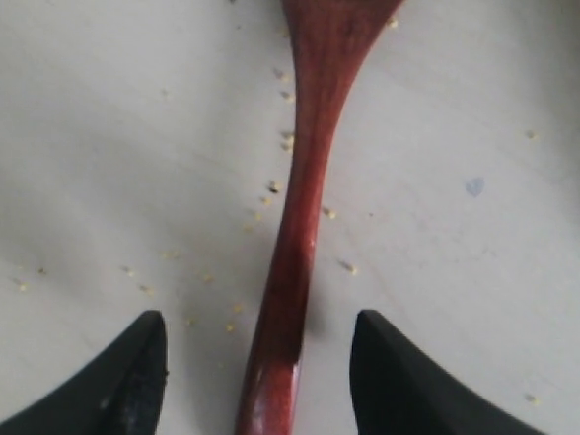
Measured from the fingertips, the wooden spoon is 7.8 centimetres away.
